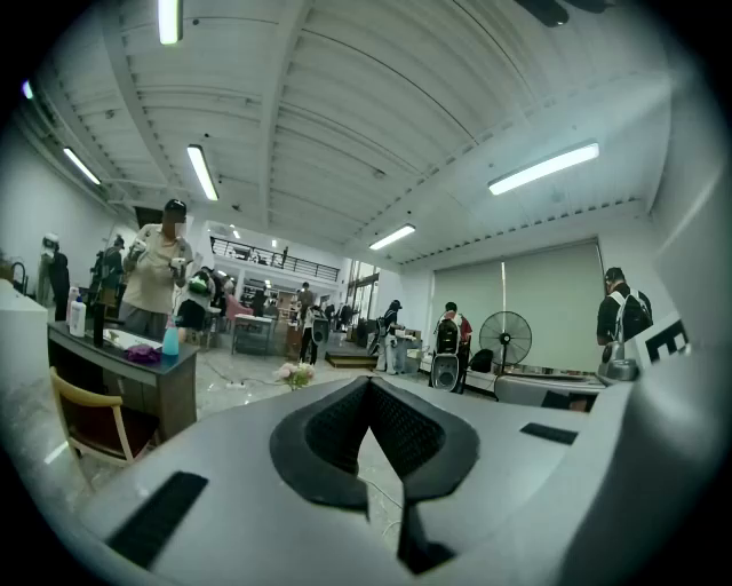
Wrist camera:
1. Checking: how far is pixel (x=353, y=215) from pixel (x=390, y=210)? Give it in feet. Digits only.
2.3
2. Please report the distance between the lens and pixel (x=270, y=203). Give it in feet. Digits only.
8.8
3. Pixel (x=213, y=329) and pixel (x=420, y=264): how much farther off is the second one? Give it in feet. Digits only.
5.4
4. How far does the camera sit from pixel (x=353, y=215)? Give it in feet. Digits only.
9.6
5. How far is pixel (x=522, y=259) from where the picture was taken? Give it in feet. Digits only.
8.3
